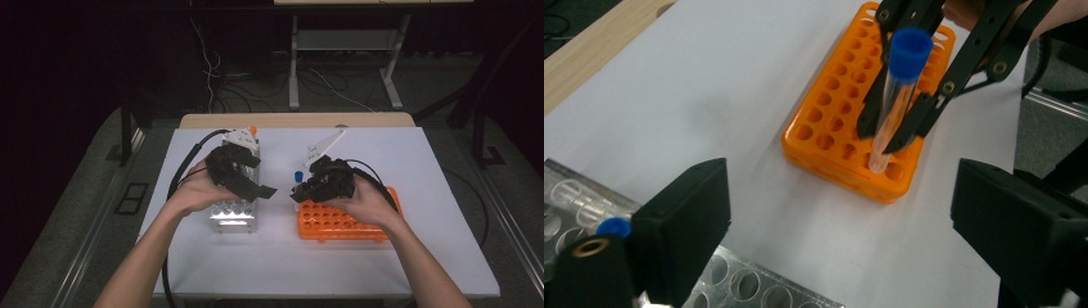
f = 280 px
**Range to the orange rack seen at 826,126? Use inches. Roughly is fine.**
11

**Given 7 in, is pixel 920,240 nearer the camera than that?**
No.

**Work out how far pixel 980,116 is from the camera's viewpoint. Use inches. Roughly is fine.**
14

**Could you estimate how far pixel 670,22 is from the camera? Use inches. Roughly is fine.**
15

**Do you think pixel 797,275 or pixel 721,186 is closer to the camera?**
pixel 721,186

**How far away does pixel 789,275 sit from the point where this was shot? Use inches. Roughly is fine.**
10

